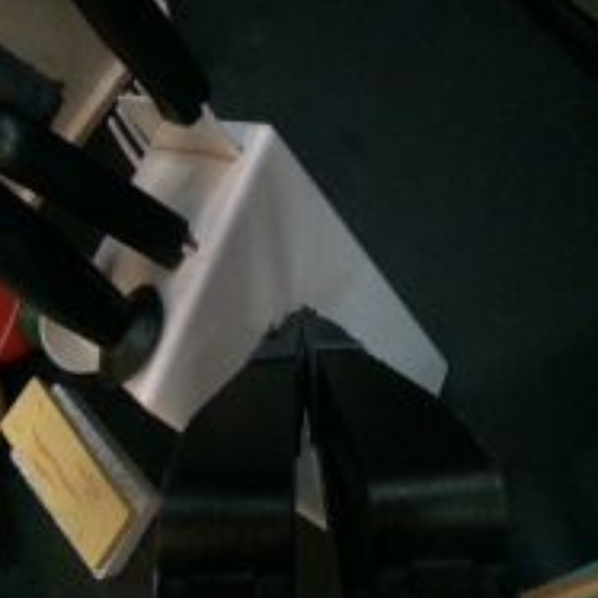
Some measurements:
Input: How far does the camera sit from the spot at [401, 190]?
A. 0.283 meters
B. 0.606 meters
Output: A. 0.283 meters
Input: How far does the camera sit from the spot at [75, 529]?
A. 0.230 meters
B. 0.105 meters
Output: A. 0.230 meters
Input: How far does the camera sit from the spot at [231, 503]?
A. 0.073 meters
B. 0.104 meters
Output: A. 0.073 meters
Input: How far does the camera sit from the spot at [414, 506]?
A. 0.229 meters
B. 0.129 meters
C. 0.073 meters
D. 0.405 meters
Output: C. 0.073 meters
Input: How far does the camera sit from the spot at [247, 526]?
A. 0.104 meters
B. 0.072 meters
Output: B. 0.072 meters
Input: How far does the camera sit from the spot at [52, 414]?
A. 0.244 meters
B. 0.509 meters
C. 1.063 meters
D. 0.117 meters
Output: A. 0.244 meters
